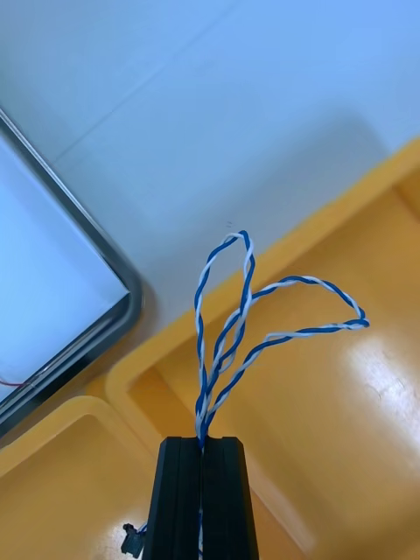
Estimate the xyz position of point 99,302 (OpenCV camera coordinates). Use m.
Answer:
(-0.094, 0.020, 0.313)

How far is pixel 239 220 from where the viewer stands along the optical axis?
0.303 m

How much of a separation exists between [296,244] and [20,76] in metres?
0.275

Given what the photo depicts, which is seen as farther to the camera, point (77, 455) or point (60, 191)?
point (77, 455)

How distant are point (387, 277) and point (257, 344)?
12.8 centimetres

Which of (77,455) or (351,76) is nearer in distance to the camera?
(351,76)

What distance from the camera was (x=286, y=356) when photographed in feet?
1.027

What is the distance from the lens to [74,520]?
337 mm

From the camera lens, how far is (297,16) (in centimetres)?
28.3

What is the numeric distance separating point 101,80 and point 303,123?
0.581ft

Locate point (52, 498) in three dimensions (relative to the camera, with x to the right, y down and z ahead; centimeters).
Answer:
(-14.7, 21.5, 33.5)

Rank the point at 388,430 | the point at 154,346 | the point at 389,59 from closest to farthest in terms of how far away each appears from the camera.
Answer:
the point at 154,346
the point at 389,59
the point at 388,430

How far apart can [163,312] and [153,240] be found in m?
0.066

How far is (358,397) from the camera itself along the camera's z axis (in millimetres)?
315

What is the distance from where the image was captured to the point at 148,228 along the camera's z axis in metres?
0.307

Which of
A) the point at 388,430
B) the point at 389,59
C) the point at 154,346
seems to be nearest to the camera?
the point at 154,346

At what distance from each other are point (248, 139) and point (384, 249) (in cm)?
15.2

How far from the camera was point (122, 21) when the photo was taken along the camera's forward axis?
28.8 cm

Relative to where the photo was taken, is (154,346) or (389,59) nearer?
(154,346)

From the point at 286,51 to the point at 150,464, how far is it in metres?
0.350

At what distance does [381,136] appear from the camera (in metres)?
0.292

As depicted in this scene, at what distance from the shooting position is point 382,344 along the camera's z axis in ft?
1.015

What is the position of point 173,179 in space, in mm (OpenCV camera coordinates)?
(-25, -87, 301)
